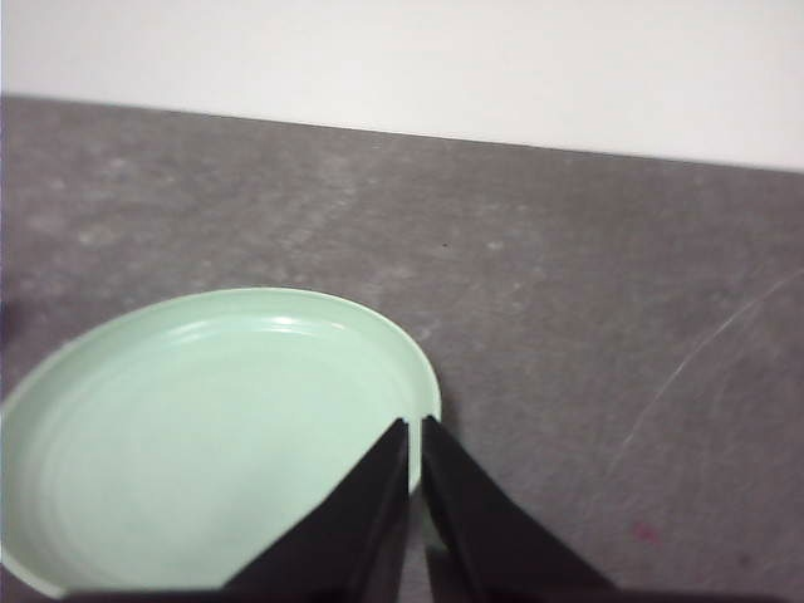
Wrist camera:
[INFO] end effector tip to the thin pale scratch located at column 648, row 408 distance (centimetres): 22.7
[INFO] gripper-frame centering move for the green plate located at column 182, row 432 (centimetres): left 11.4 / down 9.1
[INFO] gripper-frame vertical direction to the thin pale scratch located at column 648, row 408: down
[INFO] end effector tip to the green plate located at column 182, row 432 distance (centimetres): 19.9
